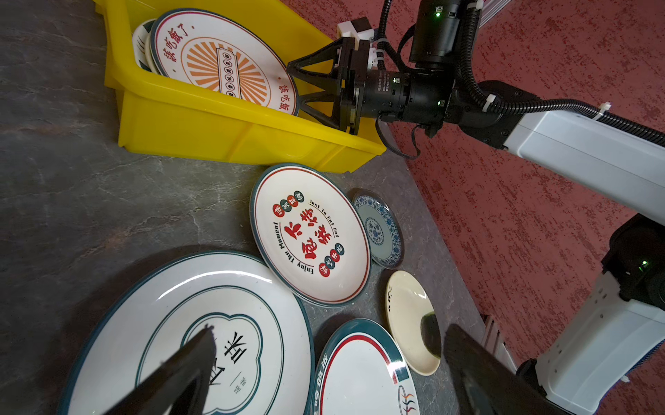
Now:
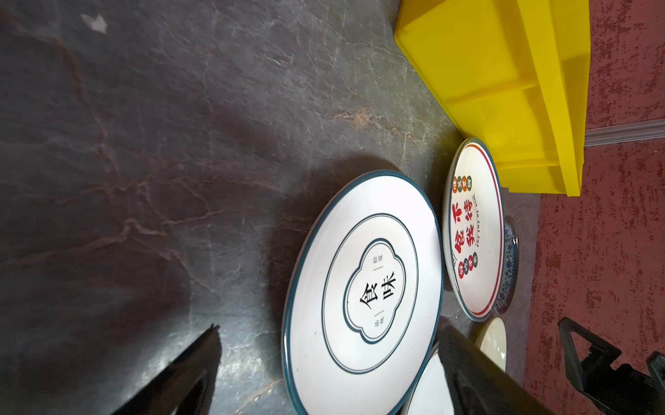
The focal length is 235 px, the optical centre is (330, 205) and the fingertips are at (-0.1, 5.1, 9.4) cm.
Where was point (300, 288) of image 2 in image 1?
out of view
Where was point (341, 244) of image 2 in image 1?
[142, 358]
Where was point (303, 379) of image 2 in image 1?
out of view
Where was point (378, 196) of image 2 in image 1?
[172, 288]
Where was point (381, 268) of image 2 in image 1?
[216, 340]
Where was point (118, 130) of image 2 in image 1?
out of view
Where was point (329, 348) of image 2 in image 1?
out of view
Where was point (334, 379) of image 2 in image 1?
out of view
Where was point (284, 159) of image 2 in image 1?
[13, 345]
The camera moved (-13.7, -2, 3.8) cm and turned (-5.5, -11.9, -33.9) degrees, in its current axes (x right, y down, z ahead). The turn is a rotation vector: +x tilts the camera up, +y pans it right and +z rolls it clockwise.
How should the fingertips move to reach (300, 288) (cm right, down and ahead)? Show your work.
Match in image 1: out of view, so can't triangulate
Depth: about 13.0 cm
Right of the camera: about -1.6 cm
Down from the camera: about 4.3 cm
From the fingertips = (right, down, depth) - fingertips = (-1.6, 4.3, 13.0) - (-0.1, 5.1, 9.4) = (-1.5, -0.8, 3.6) cm
If I closed now, would that point be between the fingertips? no
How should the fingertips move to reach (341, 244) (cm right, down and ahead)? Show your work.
Match in image 1: (142, 358)
Lens distortion: small
Corrected for the turn = (142, 358) rotated by (5.5, 11.9, 33.9) degrees = (178, 216)
Disparity in x = 178 - 341 = -163 px
Pixels from centre = 178 - 330 = -152 px
Depth = (focal length * move right - pixels from centre * move ahead) / disparity = (235 * (-13.7) - (-152) * 3.8) / (-163) = (-3219.5 - (-577.6)) / (-163) = -2641.9 / (-163) = 16.2 cm
Right of the camera: about 0.8 cm
Down from the camera: about 2.5 cm
From the fingertips = (right, down, depth) - fingertips = (0.8, 2.5, 16.2) - (-0.1, 5.1, 9.4) = (0.9, -2.6, 6.8) cm
If I closed now, would that point be between the fingertips? no
